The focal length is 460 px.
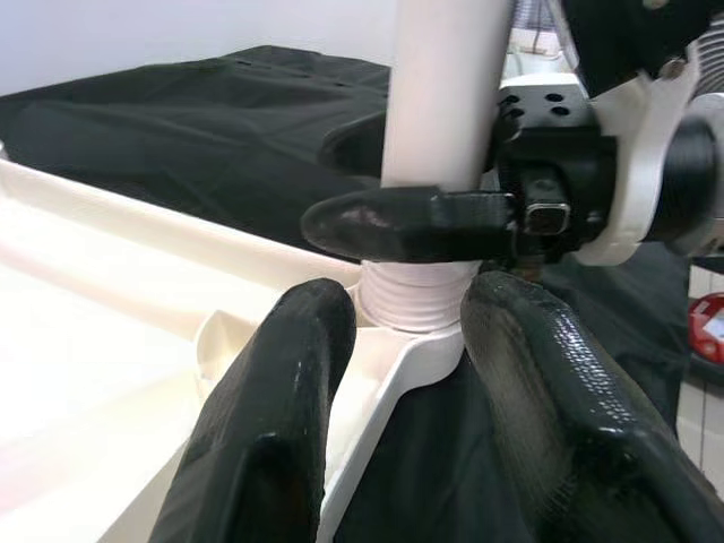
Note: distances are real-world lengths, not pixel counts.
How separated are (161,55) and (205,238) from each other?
386 mm

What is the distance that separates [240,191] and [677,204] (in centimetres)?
29.3

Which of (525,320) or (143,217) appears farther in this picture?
(143,217)

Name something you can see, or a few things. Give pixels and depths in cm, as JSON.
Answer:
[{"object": "leg", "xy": [446, 78], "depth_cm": 13.7}]

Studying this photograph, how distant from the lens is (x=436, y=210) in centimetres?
14.0

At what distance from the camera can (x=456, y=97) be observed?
139mm

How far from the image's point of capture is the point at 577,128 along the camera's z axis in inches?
5.54

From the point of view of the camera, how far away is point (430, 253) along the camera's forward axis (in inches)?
5.69

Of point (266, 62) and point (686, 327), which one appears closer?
point (686, 327)

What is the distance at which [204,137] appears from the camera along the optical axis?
43.7 cm

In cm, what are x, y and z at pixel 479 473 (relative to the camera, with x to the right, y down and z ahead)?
(4.5, 8.1, 18.4)

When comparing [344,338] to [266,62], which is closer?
[344,338]

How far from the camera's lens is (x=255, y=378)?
0.206 feet

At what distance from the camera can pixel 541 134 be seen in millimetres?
141

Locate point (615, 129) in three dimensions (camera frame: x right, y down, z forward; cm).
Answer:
(7.4, -4.1, 13.6)

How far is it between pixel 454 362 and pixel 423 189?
0.315ft

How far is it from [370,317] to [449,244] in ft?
0.21

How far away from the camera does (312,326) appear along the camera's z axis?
0.07 meters
